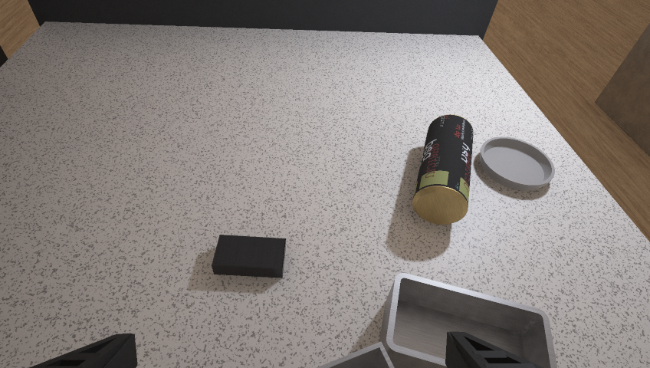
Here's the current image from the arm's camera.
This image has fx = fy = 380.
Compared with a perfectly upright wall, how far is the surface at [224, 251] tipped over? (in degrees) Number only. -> 90
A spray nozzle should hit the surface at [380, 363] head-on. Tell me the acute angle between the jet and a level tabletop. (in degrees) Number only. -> 0
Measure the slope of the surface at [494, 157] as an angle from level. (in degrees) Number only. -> 0
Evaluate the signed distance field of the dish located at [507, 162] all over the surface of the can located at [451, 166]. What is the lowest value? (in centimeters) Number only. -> 1.6
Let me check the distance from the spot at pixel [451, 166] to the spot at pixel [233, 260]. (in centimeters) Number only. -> 22.7
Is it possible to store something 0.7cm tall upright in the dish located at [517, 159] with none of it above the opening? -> Yep
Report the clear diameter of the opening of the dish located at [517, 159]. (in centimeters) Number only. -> 7.9
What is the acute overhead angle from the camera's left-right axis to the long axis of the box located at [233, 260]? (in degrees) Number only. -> 1
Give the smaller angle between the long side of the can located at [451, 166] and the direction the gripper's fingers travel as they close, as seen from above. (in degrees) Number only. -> 72
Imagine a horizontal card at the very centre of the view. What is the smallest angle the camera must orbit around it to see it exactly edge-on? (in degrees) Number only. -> 46
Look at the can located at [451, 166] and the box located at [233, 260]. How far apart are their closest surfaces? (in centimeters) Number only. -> 13.3
